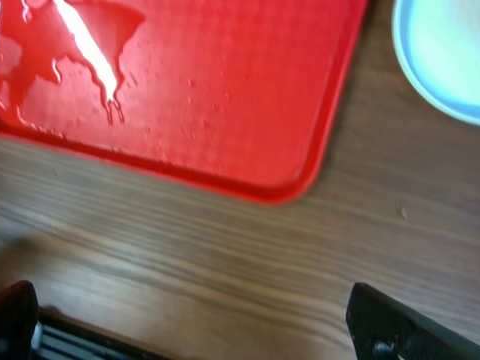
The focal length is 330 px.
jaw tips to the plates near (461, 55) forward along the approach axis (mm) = 229
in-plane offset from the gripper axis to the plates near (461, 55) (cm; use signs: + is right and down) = +23.3, -5.3
